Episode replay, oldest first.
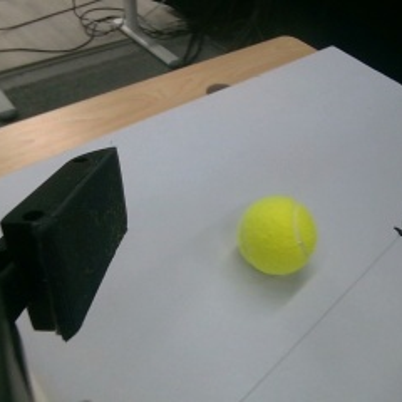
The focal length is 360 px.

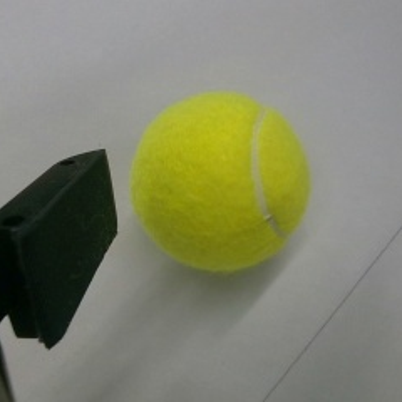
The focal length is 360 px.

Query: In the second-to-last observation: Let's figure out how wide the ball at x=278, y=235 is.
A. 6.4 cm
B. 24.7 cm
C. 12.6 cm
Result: A.
